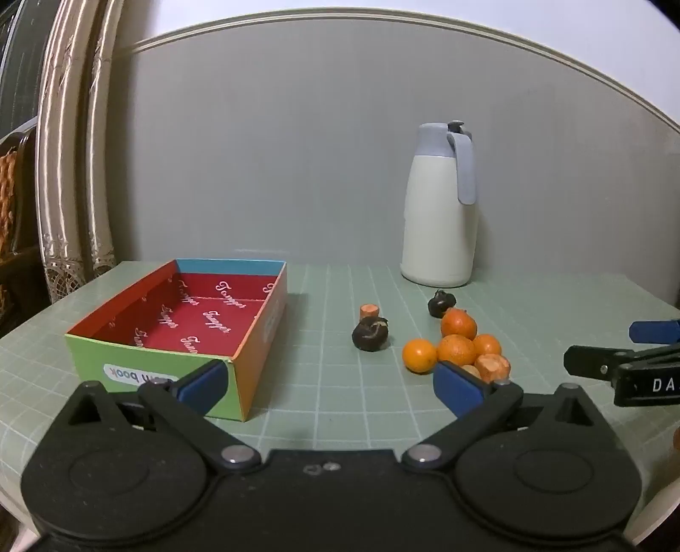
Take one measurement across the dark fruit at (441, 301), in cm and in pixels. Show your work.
Actual span ≈ 3.7 cm
Edge pixels: (429, 314), (450, 293)
Span in the image = √((450 − 429)² + (314 − 293)²) = 30 px
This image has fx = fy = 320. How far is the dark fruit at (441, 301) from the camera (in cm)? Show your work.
Distance from the camera = focal length × actual span / span in the image = 320 × 3.7 / 30 = 39.5 cm
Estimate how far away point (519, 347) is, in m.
0.316
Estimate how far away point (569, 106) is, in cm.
49.6
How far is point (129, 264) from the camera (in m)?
0.592
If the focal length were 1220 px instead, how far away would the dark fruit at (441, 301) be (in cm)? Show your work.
Distance from the camera = focal length × actual span / span in the image = 1220 × 3.7 / 30 = 150.5 cm
